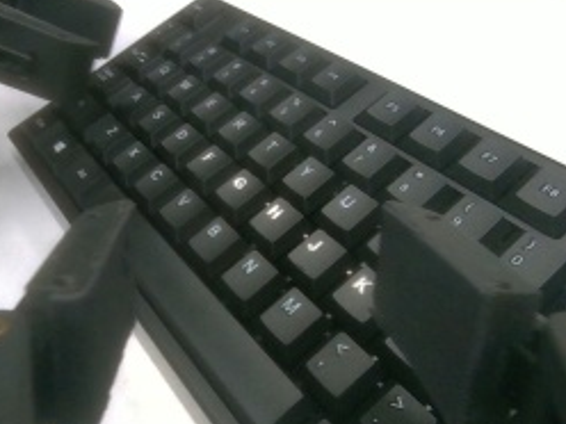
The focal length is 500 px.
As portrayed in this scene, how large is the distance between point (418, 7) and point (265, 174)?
135mm

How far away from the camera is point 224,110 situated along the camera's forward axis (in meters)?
0.196

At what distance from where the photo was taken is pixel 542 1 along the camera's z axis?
238 millimetres

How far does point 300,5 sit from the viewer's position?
0.882ft

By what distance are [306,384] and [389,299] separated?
0.053 meters

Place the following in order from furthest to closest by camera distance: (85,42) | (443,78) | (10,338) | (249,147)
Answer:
1. (443,78)
2. (249,147)
3. (85,42)
4. (10,338)

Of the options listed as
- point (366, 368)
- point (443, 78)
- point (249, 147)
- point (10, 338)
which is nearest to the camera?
point (10, 338)

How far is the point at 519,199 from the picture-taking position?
0.499ft

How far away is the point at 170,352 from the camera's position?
147mm

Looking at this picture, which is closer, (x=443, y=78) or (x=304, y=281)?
(x=304, y=281)

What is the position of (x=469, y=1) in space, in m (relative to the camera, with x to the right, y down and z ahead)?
(0.087, -0.100, 0.247)

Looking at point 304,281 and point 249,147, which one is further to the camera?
point 249,147

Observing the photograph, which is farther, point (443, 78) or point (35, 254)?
point (443, 78)

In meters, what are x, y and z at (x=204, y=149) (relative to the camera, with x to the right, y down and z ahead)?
(-0.031, -0.024, 0.189)

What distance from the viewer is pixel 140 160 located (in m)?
0.189

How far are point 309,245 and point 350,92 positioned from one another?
0.071 metres

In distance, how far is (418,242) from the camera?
0.084 metres

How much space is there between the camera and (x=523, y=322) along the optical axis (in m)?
0.072

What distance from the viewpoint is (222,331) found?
14.4cm

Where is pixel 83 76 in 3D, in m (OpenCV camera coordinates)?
(-0.068, -0.046, 0.160)

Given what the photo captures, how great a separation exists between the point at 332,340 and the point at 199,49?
0.152 meters
